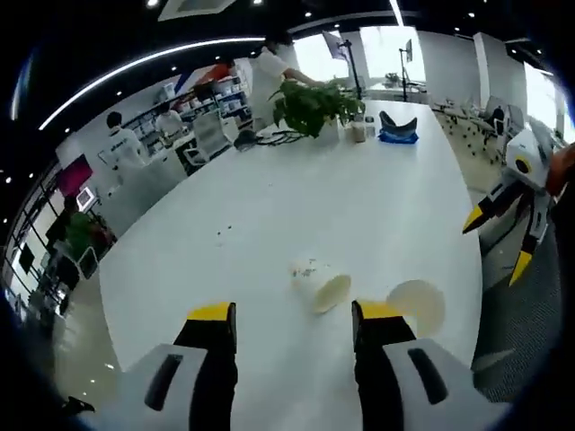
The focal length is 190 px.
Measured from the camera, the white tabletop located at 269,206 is 20 inches away.
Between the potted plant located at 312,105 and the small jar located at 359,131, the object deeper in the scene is the small jar.
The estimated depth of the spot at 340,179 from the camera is 22 inches.
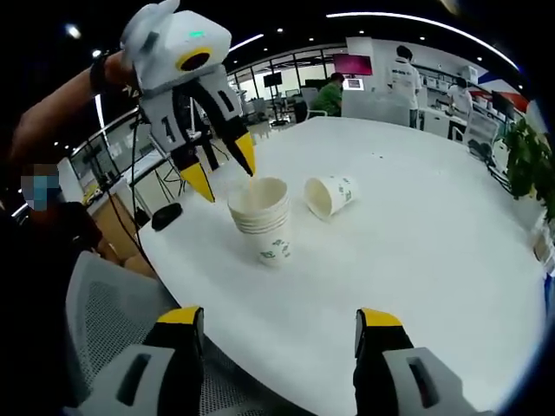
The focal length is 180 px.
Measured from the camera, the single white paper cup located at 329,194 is 11 inches away.
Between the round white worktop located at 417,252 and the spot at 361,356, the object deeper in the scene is the round white worktop located at 417,252.
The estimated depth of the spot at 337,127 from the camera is 31 inches.
